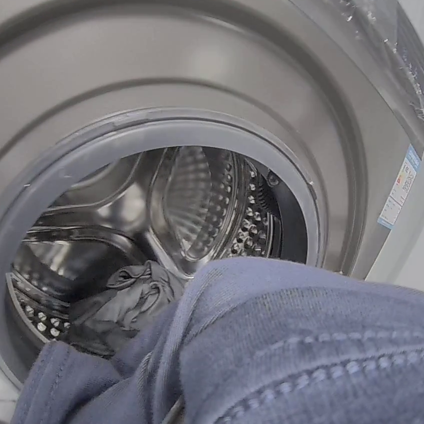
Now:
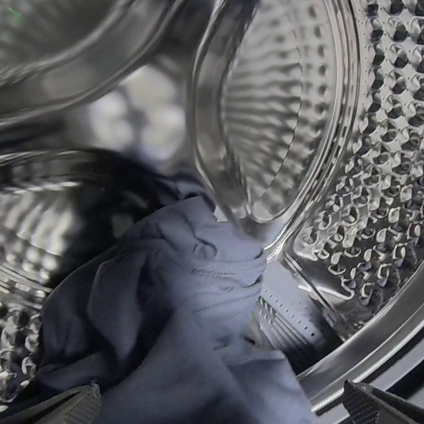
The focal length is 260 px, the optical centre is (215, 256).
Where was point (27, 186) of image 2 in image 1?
[64, 239]
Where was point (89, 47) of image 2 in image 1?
[101, 178]
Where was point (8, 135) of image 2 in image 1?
[56, 214]
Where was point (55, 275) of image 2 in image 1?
[68, 291]
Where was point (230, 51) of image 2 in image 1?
[166, 176]
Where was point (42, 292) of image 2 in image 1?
[59, 302]
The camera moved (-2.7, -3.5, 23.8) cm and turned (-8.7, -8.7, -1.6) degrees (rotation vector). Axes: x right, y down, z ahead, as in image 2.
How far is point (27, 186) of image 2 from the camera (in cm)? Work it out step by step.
Match in image 1: (64, 239)
Lens distortion: too large to triangulate
Estimated depth ≈ 20.6 cm
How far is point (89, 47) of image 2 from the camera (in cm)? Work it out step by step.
Match in image 1: (101, 178)
Lens distortion: too large to triangulate
Estimated depth ≈ 14.5 cm
